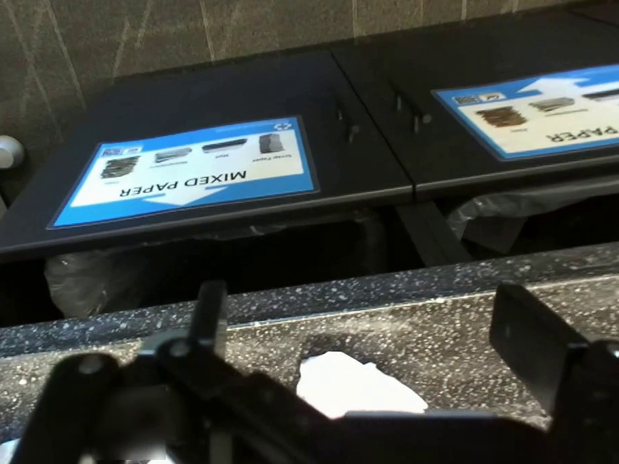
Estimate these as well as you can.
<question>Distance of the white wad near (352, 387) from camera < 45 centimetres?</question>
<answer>yes</answer>
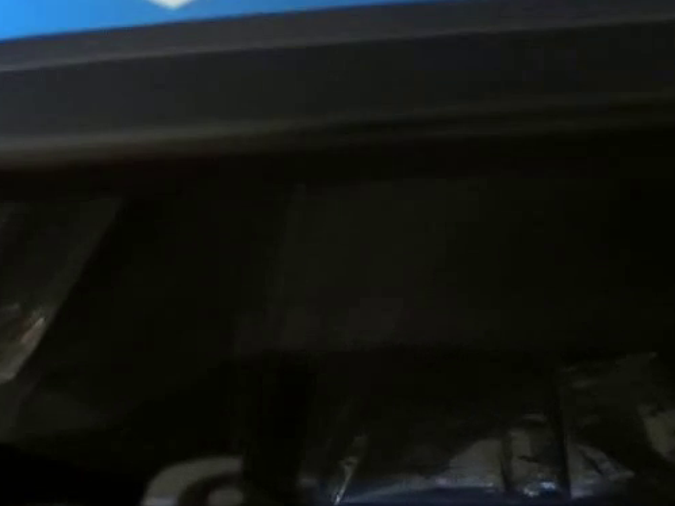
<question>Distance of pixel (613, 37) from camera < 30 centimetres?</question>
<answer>yes</answer>
